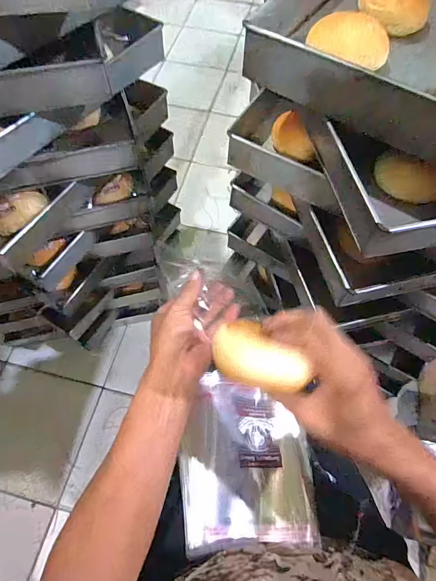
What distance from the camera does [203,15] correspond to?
174.7 centimetres

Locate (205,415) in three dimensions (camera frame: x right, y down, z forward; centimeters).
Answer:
(-1.7, 16.9, 49.6)

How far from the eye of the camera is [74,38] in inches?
19.17

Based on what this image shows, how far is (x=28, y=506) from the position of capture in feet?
3.011

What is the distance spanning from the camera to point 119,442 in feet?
1.230

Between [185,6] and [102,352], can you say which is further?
[185,6]

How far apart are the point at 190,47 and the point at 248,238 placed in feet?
4.532

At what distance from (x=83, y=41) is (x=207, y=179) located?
889mm

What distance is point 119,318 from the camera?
3.625 feet

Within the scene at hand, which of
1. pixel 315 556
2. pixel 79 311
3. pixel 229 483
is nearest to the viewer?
pixel 315 556

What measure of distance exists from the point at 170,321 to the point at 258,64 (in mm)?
309

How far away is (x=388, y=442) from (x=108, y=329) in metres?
0.908

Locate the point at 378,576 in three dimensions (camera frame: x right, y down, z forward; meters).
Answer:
(0.185, 0.329, 0.422)

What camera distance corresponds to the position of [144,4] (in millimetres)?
1854

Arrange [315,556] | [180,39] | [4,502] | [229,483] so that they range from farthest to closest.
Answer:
[180,39] → [4,502] → [229,483] → [315,556]

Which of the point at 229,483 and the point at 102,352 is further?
the point at 102,352

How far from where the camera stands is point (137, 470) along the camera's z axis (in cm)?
36.8

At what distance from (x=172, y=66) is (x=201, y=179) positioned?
71.6 centimetres

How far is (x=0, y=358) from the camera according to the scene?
106.8 centimetres

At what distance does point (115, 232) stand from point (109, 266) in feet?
0.344

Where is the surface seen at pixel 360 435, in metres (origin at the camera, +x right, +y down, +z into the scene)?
(0.119, 0.121, 0.305)

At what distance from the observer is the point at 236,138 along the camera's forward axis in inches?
19.25
